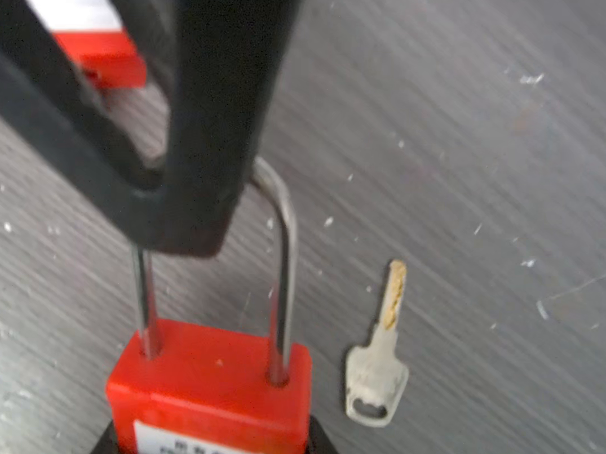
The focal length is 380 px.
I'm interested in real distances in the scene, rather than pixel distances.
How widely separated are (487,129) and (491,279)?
5.6 centimetres

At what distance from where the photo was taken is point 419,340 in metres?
0.15

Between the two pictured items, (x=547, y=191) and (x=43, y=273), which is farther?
(x=547, y=191)

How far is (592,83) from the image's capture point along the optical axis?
0.20 meters

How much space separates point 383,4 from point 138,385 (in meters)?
0.15

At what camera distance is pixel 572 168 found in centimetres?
19.2

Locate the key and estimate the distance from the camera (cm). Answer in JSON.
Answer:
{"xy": [376, 363], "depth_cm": 14.1}

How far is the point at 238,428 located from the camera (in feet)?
0.23

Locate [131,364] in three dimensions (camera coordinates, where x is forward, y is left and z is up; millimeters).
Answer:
(73, 36, -27)

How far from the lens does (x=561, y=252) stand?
0.606 ft

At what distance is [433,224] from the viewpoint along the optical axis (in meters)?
0.16

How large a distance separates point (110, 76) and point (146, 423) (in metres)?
0.09

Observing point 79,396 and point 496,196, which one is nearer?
point 79,396

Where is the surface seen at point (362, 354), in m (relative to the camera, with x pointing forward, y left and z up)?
(0.139, -0.018, -0.041)

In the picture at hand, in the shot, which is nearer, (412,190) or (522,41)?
(412,190)

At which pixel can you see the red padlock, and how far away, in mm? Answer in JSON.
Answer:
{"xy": [205, 380], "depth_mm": 75}

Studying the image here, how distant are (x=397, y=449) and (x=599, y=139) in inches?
6.07

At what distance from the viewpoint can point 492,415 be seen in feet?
0.53

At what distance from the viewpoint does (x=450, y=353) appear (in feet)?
0.51

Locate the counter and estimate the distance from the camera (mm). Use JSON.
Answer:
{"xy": [574, 111], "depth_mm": 196}
